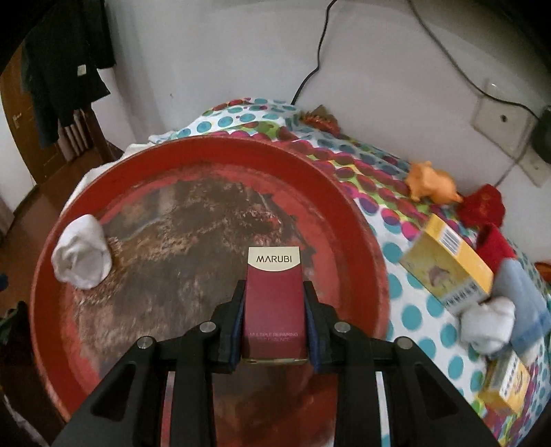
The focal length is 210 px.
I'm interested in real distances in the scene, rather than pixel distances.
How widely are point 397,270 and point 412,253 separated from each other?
2.3cm

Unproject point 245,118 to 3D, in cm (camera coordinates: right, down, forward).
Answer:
(-4.5, -18.0, 29.6)

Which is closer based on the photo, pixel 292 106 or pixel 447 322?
pixel 447 322

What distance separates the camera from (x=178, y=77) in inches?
17.61

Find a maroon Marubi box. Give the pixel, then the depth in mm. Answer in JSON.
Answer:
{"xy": [274, 302], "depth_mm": 90}

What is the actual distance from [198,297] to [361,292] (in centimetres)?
12.4

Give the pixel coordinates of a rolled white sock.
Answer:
(83, 256)

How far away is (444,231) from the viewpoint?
136mm

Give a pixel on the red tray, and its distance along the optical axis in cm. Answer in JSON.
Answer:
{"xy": [365, 240], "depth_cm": 14.8}

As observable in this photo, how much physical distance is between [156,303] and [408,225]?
0.263 metres

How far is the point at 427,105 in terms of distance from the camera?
0.663 feet

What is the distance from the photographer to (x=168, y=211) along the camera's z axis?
0.208 metres

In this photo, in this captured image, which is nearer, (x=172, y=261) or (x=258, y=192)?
(x=172, y=261)

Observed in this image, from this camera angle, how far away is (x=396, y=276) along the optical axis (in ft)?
0.555

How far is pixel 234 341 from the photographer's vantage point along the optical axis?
0.069 meters

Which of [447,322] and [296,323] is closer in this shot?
[296,323]

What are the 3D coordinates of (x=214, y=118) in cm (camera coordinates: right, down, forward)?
(-9.8, -18.8, 30.3)

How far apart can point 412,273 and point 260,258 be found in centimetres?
15.3

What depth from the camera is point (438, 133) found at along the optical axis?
8.57 inches

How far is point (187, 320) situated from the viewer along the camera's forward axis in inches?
5.63
